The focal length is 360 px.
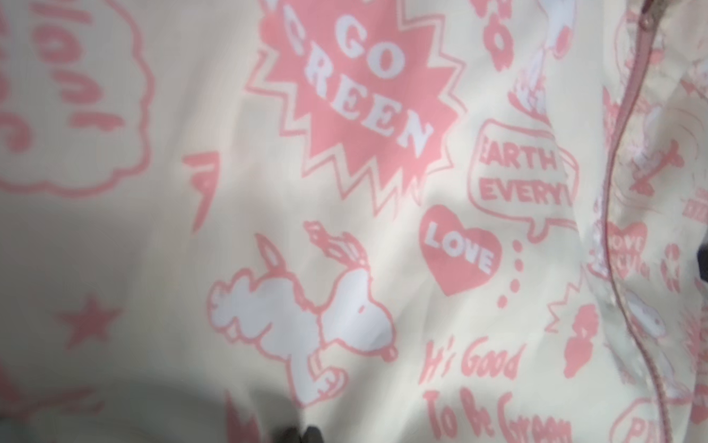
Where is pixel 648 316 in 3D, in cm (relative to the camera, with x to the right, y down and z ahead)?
(14.9, 4.7, 20.7)

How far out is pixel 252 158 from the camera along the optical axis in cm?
7.7

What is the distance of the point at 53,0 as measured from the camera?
56mm

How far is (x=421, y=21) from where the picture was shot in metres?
0.100

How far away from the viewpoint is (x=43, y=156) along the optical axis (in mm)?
56

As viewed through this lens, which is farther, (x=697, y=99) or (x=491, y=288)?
(x=697, y=99)

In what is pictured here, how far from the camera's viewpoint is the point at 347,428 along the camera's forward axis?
0.316ft

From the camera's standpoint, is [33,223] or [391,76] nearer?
[33,223]

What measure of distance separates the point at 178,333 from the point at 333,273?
0.130 ft

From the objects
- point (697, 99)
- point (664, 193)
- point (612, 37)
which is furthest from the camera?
point (697, 99)

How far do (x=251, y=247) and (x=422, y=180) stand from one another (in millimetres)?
53

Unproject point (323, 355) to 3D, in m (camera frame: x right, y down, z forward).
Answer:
(-0.008, 0.033, 0.092)

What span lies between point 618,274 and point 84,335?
215mm

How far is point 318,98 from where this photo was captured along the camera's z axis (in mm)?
85

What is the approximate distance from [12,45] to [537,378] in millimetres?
167

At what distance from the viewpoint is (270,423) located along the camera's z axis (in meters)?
0.084

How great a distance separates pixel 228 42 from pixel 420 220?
2.58 inches

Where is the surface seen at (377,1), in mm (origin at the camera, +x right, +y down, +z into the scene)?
(5, -50, 92)

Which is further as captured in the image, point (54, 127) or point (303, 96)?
point (303, 96)

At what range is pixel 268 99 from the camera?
77 millimetres

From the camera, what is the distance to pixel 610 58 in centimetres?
17.9

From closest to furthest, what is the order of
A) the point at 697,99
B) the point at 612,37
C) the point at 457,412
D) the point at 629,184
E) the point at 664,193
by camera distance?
1. the point at 457,412
2. the point at 612,37
3. the point at 629,184
4. the point at 664,193
5. the point at 697,99

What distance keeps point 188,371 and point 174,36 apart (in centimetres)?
6.4
